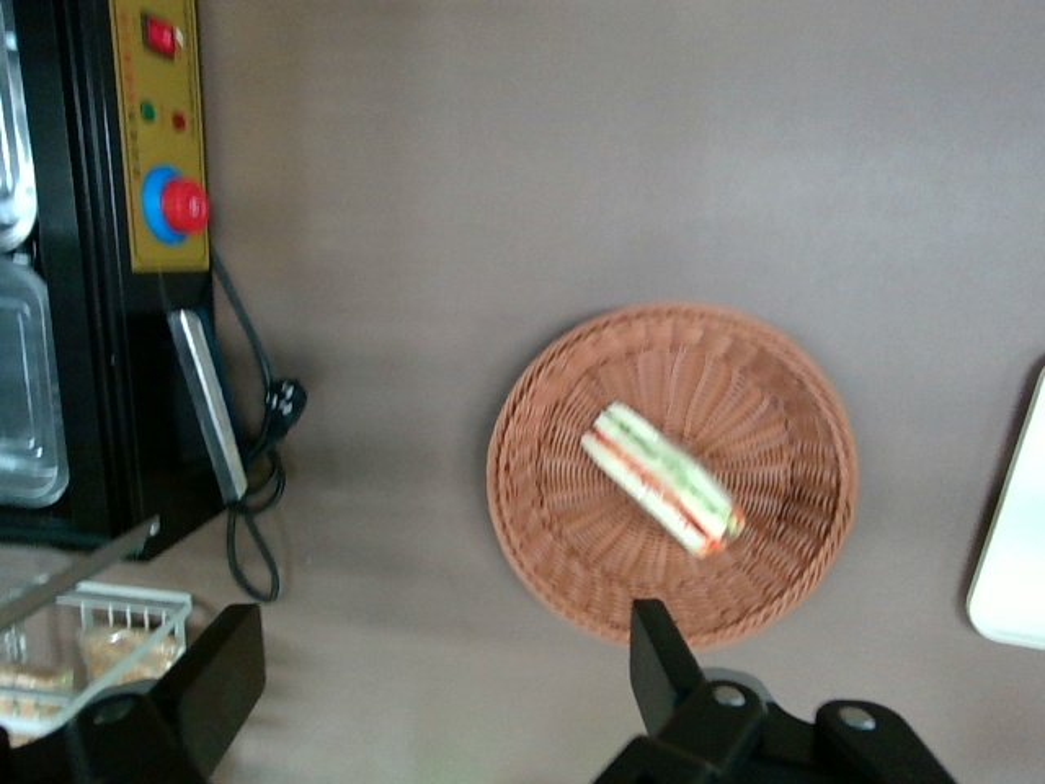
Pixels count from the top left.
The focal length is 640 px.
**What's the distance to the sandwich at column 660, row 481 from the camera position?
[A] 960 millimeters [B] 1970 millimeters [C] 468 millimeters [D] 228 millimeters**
[C] 468 millimeters

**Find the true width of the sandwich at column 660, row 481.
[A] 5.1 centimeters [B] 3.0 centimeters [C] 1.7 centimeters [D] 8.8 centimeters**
[A] 5.1 centimeters

